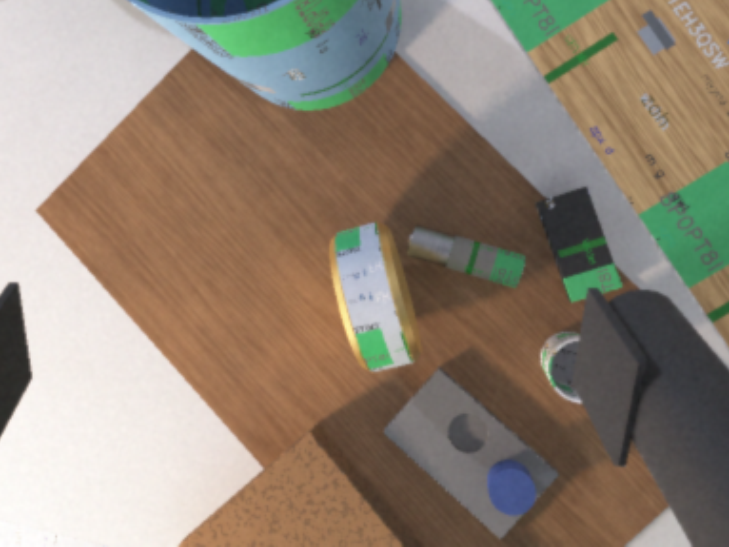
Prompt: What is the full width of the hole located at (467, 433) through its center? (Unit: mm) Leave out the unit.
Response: 24

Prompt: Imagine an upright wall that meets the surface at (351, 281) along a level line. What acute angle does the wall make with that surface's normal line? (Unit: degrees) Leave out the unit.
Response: 17

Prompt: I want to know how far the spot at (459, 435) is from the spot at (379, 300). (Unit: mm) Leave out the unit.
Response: 127

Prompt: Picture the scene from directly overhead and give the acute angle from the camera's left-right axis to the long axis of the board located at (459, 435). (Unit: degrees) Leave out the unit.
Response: 41

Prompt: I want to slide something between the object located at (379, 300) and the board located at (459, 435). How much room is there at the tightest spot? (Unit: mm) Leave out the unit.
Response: 22

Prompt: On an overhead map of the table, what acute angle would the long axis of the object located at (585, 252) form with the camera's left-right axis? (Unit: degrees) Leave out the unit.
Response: 72

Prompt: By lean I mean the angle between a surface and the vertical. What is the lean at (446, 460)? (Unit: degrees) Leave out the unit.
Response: 90

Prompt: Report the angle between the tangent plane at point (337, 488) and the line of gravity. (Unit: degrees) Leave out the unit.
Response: 89

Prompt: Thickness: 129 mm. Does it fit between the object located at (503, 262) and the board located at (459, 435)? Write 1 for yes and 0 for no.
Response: 0

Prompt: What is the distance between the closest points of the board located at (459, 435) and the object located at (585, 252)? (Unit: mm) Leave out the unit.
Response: 84

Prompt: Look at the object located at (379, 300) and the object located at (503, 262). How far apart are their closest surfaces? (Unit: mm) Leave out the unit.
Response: 5

